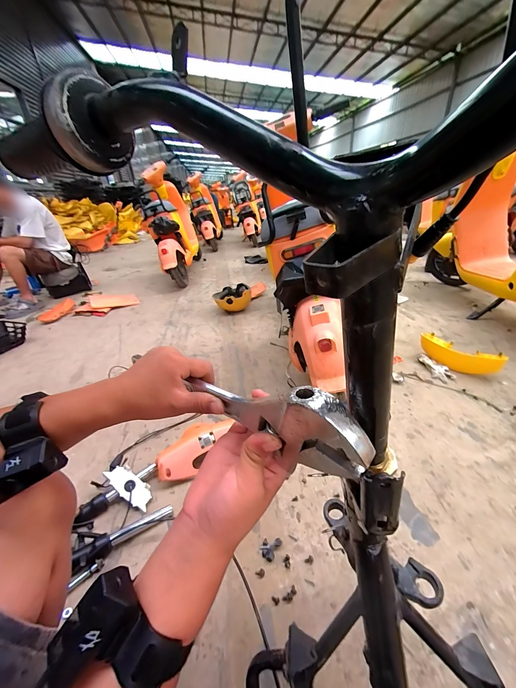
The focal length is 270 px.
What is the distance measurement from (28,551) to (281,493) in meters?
0.623

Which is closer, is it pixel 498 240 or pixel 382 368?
pixel 382 368

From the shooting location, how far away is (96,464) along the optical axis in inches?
33.74

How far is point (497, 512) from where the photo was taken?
69.7 cm

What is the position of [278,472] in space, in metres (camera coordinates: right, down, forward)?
(0.020, 0.126, 0.267)

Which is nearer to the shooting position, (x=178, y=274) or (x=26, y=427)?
(x=26, y=427)

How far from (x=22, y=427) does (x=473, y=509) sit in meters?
0.972

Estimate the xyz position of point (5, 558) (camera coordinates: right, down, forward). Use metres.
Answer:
(-0.244, 0.208, 0.264)

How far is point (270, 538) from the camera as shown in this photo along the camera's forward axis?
67.1cm

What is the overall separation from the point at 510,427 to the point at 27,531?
1.289 metres

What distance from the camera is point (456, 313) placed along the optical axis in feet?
5.711

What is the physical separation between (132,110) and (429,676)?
873mm

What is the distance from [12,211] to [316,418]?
2.671 metres

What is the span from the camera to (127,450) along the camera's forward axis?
90.3 centimetres

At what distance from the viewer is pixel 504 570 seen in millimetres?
597

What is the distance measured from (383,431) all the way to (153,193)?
8.260 feet

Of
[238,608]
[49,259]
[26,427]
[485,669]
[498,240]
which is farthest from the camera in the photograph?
[49,259]

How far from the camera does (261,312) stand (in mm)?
1935

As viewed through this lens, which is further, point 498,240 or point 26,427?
point 498,240

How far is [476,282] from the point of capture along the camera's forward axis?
1.704 metres

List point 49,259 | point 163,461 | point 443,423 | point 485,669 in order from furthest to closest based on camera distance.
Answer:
point 49,259 → point 443,423 → point 163,461 → point 485,669

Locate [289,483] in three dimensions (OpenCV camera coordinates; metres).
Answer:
(0.093, 0.412, 0.805)

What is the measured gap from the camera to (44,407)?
0.293 m
